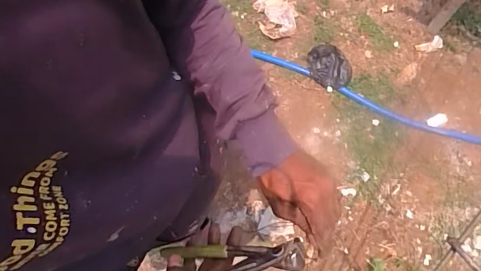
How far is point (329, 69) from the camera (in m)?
1.500
